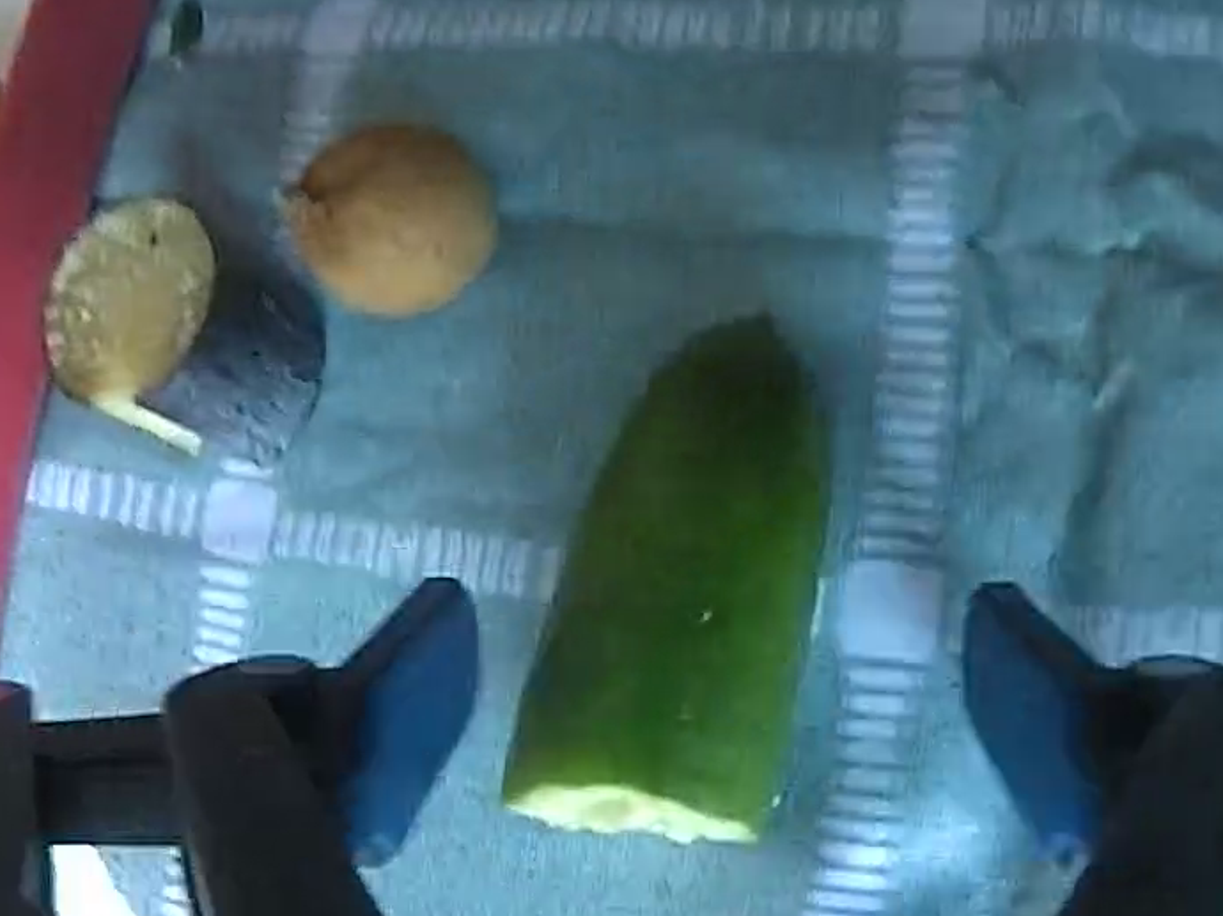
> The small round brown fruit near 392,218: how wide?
3.0 centimeters
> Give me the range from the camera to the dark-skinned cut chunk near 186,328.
17.7 centimeters
